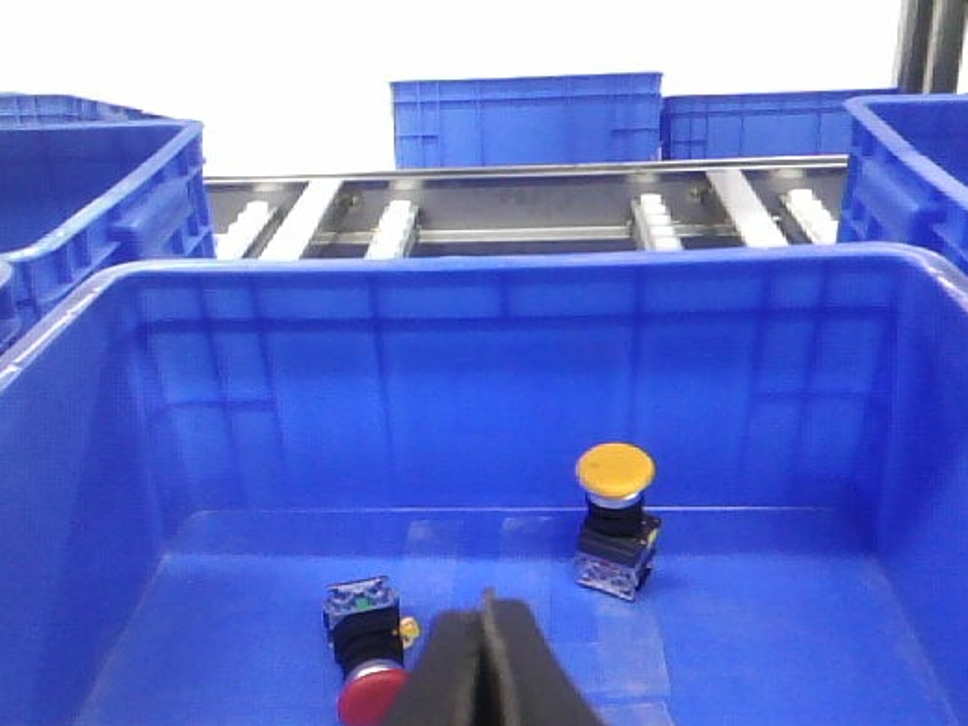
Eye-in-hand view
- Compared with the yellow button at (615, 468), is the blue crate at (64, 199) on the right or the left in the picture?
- left
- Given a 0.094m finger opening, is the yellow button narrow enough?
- yes
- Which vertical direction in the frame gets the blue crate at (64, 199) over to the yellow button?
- down
